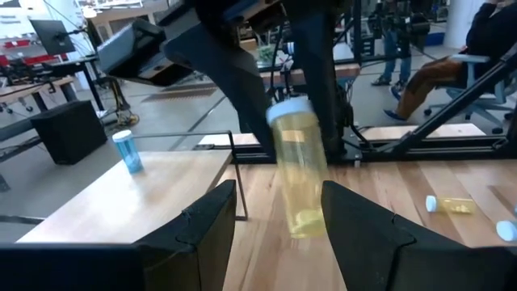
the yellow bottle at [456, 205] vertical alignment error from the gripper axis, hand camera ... Down by 17.6cm.
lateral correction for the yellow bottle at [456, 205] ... Right.
